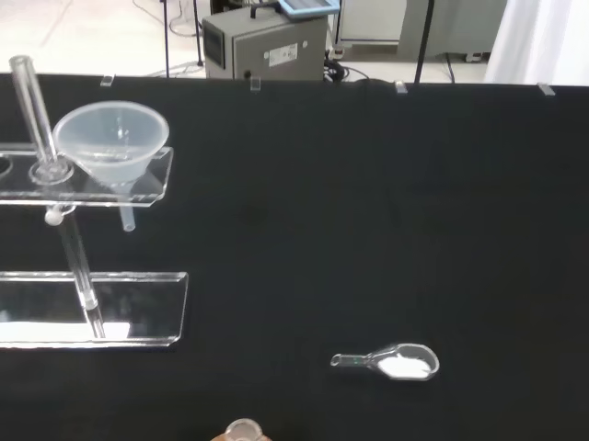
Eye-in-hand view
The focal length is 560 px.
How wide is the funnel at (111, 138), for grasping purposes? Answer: 81 mm.
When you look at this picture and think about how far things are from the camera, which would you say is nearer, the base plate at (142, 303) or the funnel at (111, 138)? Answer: The funnel.
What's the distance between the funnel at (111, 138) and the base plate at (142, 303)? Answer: 207 mm.
